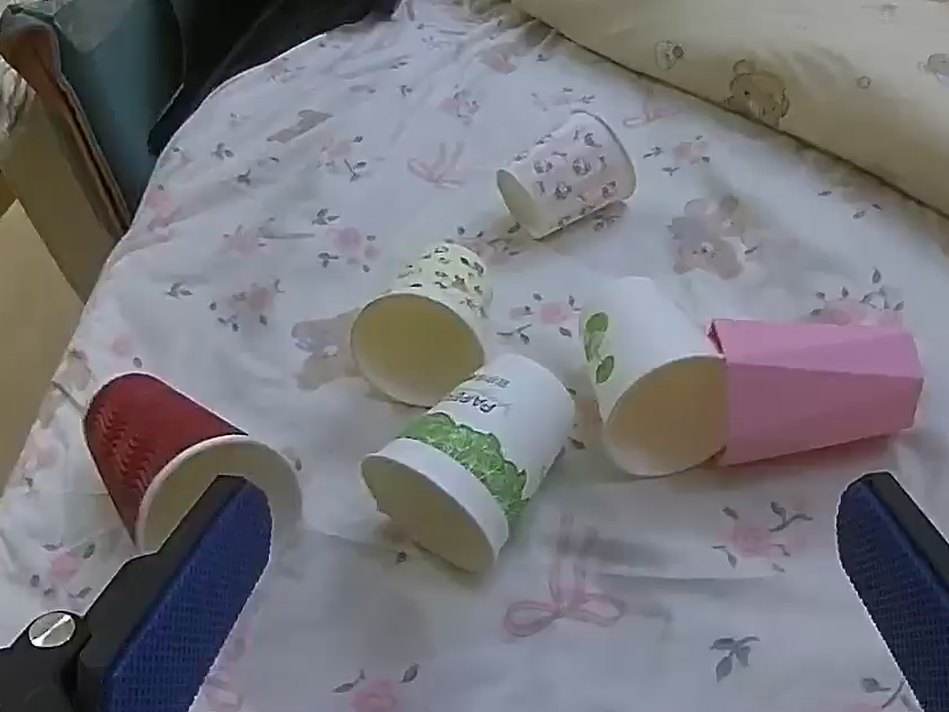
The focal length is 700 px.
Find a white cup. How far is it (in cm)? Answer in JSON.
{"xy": [457, 479], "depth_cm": 26.1}
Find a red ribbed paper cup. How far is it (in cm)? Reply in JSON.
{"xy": [160, 448], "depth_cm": 25.8}
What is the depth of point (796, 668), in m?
0.24
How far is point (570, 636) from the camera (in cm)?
26.4
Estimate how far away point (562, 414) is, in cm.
31.1
